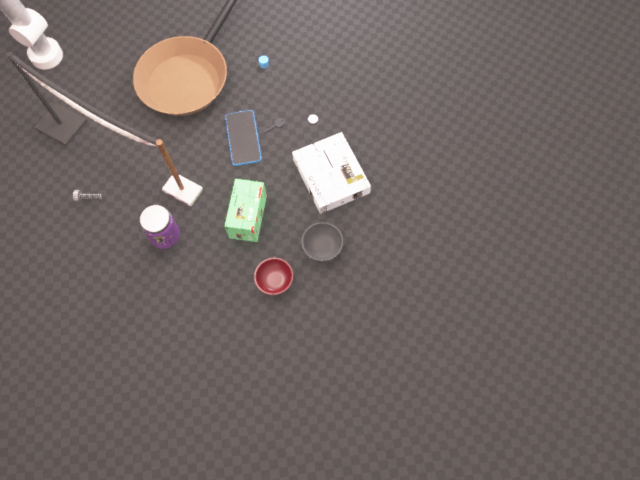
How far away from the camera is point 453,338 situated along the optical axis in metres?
1.40

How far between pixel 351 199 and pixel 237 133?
0.34 meters

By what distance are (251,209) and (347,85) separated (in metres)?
0.45

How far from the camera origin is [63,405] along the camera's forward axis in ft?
4.46

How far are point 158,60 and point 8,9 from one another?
0.36 metres

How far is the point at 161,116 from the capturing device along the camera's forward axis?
1.63 m

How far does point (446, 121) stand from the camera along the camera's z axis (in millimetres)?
1605

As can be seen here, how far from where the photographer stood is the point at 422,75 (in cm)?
165.9

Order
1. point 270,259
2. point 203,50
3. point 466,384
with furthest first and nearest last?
point 203,50 > point 270,259 > point 466,384

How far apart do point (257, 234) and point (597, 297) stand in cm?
78.4

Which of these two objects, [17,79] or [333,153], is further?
[17,79]

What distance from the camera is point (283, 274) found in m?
1.46

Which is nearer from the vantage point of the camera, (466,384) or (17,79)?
(466,384)

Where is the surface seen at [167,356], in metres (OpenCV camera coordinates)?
(-0.335, 0.256, 1.395)

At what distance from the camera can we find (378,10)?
174.3 cm

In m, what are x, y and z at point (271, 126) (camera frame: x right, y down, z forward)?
(-0.123, -0.288, 1.607)

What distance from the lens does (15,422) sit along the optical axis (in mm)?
1349
